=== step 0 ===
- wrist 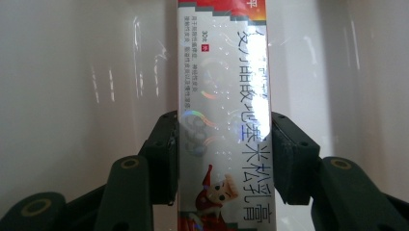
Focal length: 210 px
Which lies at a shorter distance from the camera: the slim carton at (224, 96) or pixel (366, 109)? the slim carton at (224, 96)
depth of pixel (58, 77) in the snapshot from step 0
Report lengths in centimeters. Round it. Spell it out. fourteen centimetres
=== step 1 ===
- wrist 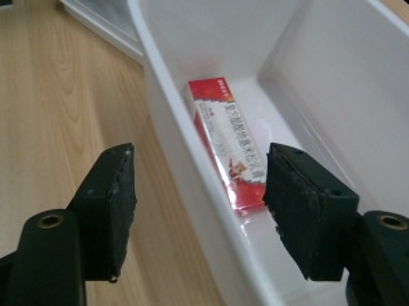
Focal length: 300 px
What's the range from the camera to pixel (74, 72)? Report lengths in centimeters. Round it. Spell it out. thirty-three centimetres
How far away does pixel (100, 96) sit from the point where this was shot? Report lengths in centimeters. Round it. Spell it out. thirty-two centimetres
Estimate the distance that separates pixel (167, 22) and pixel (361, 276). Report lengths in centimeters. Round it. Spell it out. twenty-three centimetres
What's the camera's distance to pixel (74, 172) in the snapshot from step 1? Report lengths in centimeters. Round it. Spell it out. twenty-seven centimetres
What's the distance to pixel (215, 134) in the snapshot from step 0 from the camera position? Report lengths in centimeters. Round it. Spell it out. nine centimetres
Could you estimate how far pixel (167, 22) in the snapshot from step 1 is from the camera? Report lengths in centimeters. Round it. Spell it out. twenty-five centimetres
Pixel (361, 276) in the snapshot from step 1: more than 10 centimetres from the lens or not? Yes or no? no
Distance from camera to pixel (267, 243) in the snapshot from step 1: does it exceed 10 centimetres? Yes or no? yes
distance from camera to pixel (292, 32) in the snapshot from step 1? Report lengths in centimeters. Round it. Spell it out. thirty-one centimetres
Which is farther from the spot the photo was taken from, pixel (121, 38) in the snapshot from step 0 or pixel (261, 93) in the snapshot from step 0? pixel (121, 38) in the snapshot from step 0
